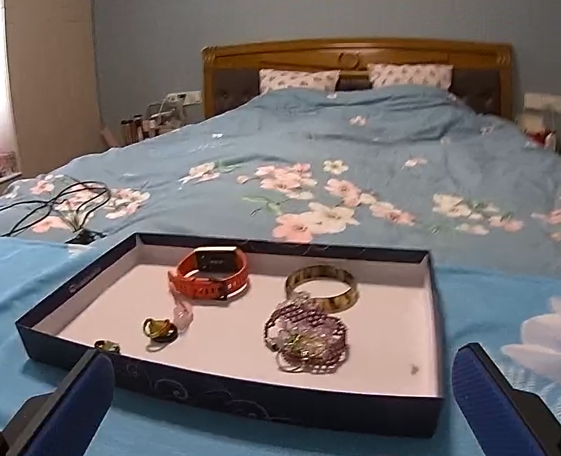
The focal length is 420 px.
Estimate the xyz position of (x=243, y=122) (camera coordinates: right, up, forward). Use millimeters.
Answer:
(-162, 463, 1794)

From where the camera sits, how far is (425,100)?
183.0 cm

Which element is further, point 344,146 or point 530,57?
point 530,57

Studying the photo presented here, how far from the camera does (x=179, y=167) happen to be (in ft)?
3.712

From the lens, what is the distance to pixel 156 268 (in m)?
0.418

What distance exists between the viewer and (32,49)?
2152mm

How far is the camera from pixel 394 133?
1.603m

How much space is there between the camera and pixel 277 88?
7.179 feet

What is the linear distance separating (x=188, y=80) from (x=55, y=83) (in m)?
0.924

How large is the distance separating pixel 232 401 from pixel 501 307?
23.0cm

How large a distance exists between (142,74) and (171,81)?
245 millimetres

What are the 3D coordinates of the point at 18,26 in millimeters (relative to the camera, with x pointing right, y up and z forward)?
(-1623, 1262, 2006)

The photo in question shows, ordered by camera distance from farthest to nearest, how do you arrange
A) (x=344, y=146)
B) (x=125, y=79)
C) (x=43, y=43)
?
(x=125, y=79) > (x=43, y=43) > (x=344, y=146)

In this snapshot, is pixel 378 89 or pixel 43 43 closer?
pixel 378 89

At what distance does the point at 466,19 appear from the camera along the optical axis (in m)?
1.957

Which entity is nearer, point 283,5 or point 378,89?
point 378,89

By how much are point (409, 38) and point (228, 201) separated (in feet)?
6.047

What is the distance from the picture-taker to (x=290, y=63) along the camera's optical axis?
2261 mm

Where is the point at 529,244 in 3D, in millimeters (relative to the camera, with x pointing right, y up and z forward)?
(414, -25, 609)

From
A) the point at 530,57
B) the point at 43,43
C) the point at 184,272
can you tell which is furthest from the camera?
the point at 43,43

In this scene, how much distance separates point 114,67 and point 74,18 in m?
0.490

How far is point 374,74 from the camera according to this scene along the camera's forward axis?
81.28 inches

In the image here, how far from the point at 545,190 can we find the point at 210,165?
86.5cm
